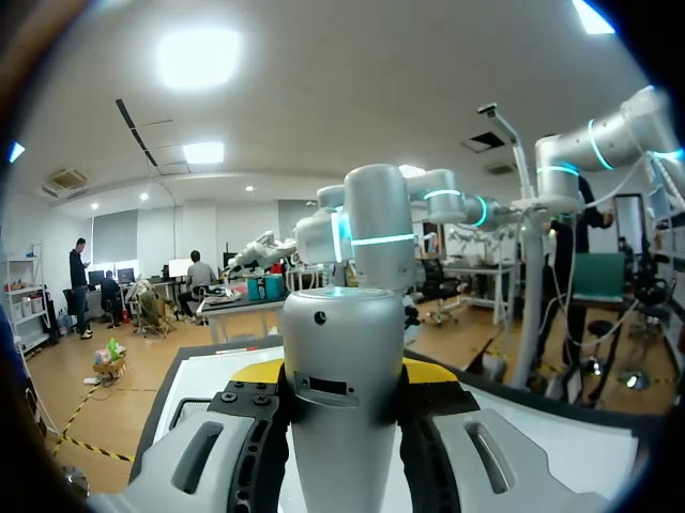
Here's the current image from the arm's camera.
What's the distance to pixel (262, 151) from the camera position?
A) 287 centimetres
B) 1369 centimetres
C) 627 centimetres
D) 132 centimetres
A
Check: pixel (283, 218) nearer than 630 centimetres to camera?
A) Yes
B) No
A
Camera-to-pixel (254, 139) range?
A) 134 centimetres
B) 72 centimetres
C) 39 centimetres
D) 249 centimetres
D
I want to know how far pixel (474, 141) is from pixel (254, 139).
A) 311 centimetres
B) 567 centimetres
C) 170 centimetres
A
